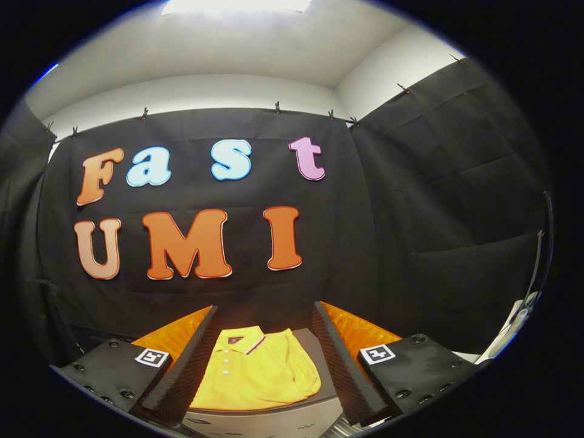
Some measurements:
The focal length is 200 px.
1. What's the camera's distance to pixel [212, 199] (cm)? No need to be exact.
85 cm
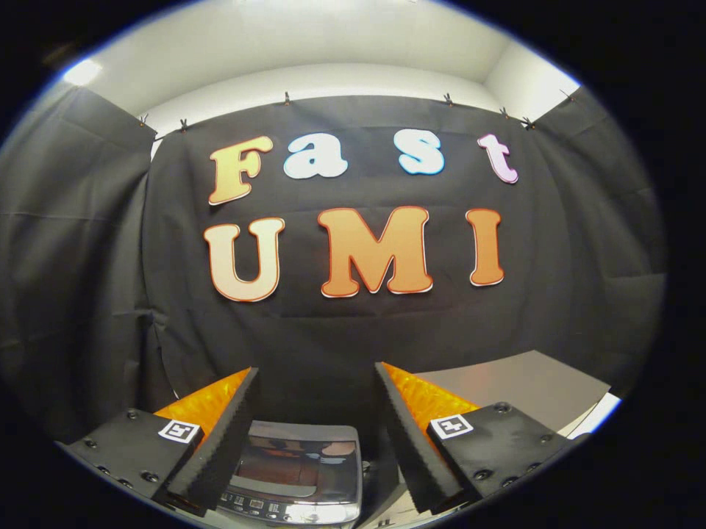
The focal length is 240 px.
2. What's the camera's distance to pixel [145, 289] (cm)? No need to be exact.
71 cm
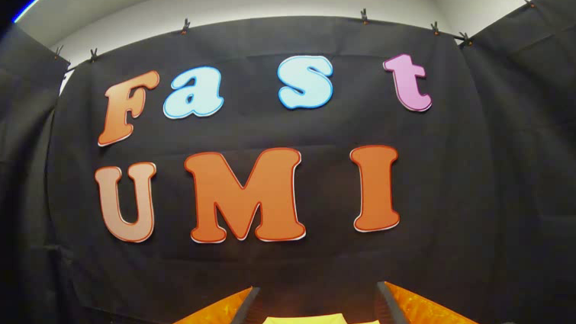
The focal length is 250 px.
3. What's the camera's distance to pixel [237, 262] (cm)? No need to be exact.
76 cm
